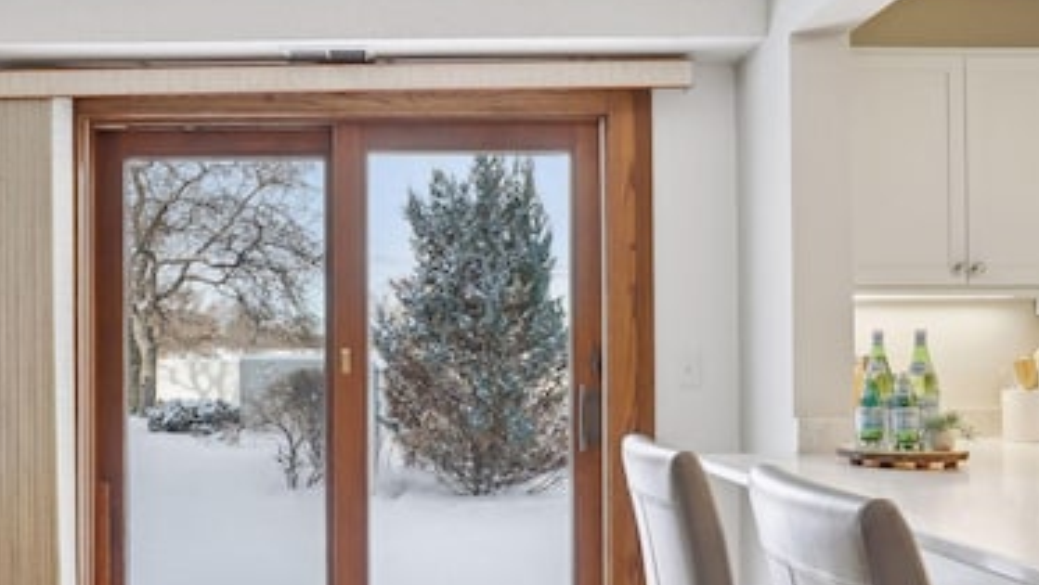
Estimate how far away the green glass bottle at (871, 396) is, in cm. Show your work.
Endpoints: (880, 330), (868, 448)
True size ≈ 29.1 cm
Size in the image = √((880 − 868)² + (448 − 330)²) = 119 px
Focal length ≈ 1250 px
Distance = focal length × true size ÷ size in the image = 1250 × 29.1 ÷ 119 = 305.7 cm
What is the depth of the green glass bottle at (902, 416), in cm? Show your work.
Endpoints: (902, 373), (905, 450)
True size ≈ 18.2 cm
Size in the image = √((905 − 902)² + (450 − 373)²) = 77 px
Distance = focal length × true size ÷ size in the image = 1250 × 18.2 ÷ 77 = 295.5 cm
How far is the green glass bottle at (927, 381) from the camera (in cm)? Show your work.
Endpoints: (914, 332), (937, 449)
True size ≈ 28.3 cm
Size in the image = √((937 − 914)² + (449 − 332)²) = 119 px
Distance = focal length × true size ÷ size in the image = 1250 × 28.3 ÷ 119 = 297.3 cm
